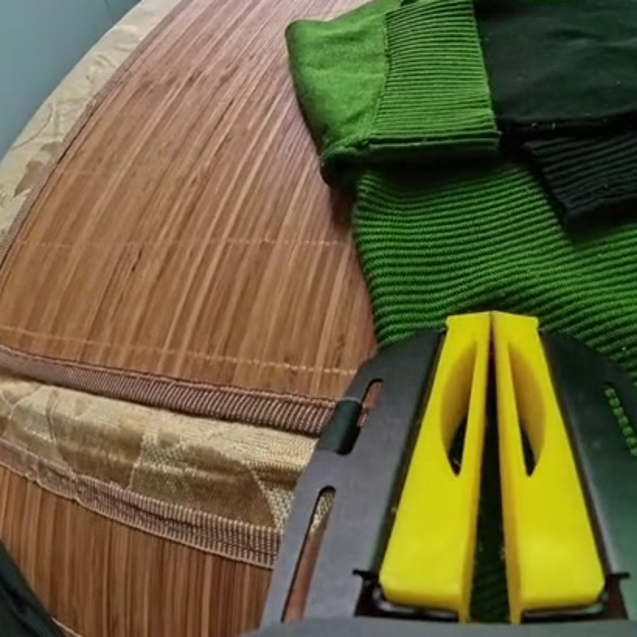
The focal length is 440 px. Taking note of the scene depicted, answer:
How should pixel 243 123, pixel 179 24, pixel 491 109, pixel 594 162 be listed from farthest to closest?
pixel 179 24, pixel 243 123, pixel 491 109, pixel 594 162

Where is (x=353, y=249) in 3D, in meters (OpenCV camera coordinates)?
(0.016, -0.034, 0.216)

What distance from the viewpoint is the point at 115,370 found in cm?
23.9

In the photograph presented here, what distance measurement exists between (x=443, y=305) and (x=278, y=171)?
142mm

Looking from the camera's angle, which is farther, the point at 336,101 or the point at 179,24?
the point at 179,24

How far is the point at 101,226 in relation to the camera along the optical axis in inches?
11.98

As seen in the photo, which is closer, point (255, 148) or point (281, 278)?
point (281, 278)

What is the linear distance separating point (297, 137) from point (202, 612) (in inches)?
10.29

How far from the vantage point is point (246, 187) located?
0.26 metres

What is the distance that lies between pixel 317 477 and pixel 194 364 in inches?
5.88

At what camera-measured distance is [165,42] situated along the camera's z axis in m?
0.42

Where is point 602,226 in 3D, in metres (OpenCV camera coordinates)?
(0.125, -0.044, 0.166)

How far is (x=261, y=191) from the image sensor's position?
258 millimetres

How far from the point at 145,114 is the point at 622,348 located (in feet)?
1.30

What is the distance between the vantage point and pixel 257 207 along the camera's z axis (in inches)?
9.97

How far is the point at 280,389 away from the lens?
196 mm

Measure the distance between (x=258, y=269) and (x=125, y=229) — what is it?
123 millimetres

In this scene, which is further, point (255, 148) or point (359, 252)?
point (255, 148)

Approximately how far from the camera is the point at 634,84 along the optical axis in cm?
18.9

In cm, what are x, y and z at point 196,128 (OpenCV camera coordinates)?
(-9.9, -13.8, 31.9)

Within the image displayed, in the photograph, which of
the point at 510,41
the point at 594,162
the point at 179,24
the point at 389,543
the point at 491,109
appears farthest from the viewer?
the point at 179,24

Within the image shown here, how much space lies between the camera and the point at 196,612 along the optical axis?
174 mm

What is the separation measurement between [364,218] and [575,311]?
108 mm
